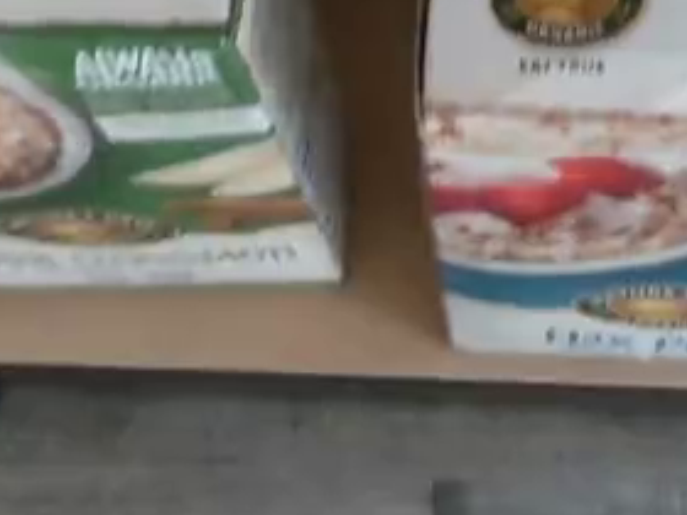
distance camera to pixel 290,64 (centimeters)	36.0
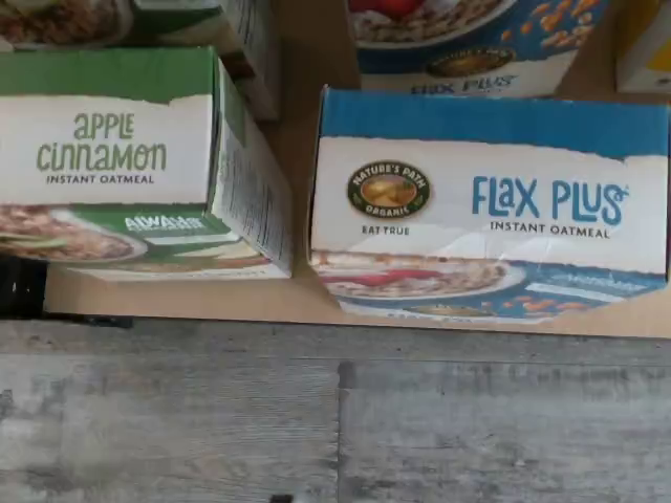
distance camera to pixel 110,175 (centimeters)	23.2
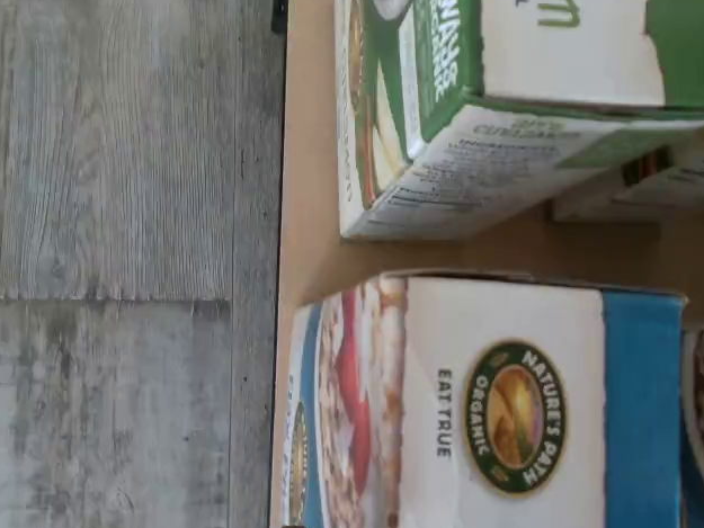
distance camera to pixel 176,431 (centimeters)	39.5
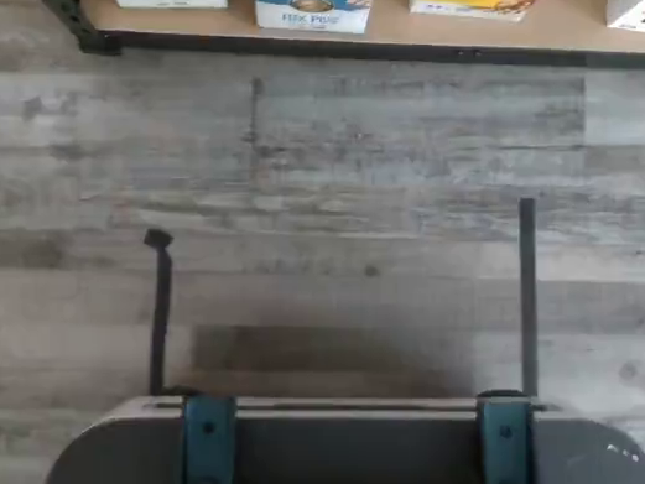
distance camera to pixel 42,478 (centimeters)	92.1
